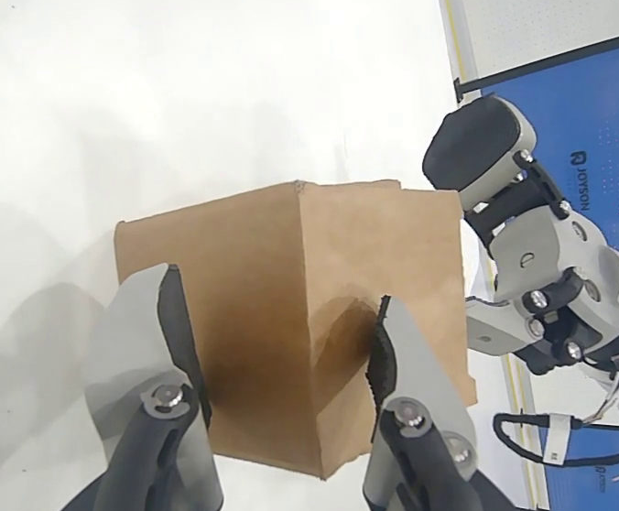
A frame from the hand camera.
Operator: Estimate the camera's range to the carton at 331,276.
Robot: In camera coordinates, the carton at 331,276 has a depth of 12.0 centimetres.
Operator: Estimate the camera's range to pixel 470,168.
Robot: In camera coordinates, pixel 470,168 has a depth of 25.5 centimetres.
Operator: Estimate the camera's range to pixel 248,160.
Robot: In camera coordinates, pixel 248,160 has a depth of 22.9 centimetres.
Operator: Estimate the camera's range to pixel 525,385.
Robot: In camera coordinates, pixel 525,385 has a depth of 374.4 centimetres.
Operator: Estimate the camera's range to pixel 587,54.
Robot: In camera coordinates, pixel 587,54 has a depth of 248.5 centimetres.
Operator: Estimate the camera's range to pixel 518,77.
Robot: In camera coordinates, pixel 518,77 has a depth of 269.8 centimetres.
